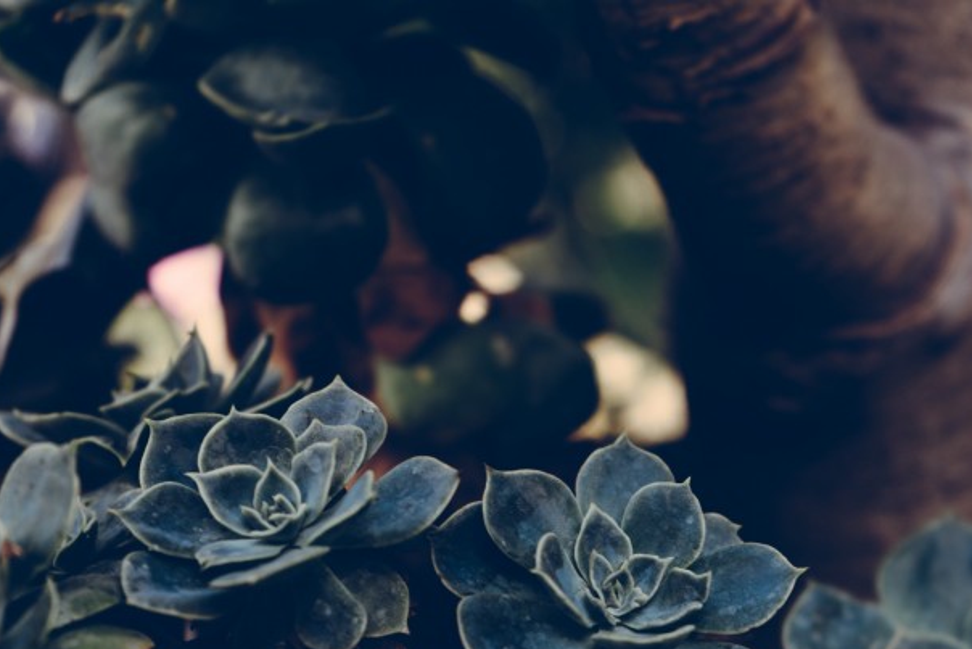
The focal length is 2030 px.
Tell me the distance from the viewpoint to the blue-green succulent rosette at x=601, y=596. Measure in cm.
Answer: 51.0
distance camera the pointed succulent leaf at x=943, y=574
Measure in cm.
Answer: 61.1
